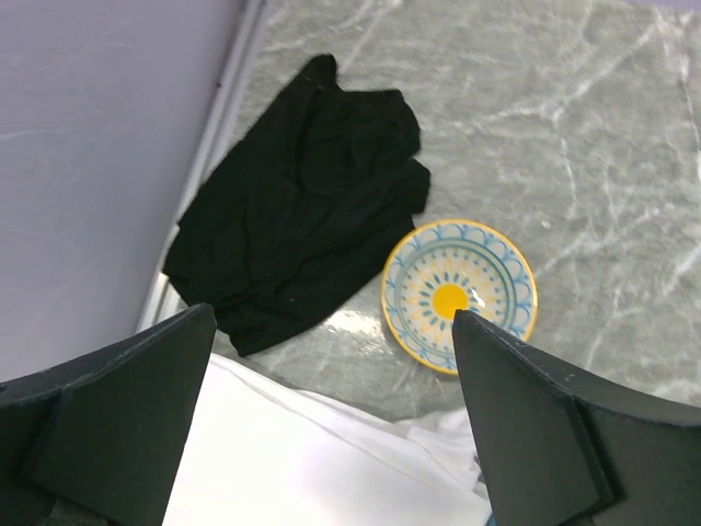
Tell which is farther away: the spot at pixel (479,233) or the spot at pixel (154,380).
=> the spot at pixel (479,233)
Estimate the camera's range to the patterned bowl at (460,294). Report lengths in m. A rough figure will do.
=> around 0.38 metres
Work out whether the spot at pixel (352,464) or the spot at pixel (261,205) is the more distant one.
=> the spot at pixel (261,205)
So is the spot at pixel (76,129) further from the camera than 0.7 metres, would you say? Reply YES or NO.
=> NO
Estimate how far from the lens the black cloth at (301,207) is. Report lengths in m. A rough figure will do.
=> around 0.39 metres
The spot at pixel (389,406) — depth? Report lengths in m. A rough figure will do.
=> around 0.37 metres
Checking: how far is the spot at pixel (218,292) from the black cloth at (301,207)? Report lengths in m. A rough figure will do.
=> around 0.10 metres
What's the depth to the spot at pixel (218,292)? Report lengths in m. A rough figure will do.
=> around 0.37 metres
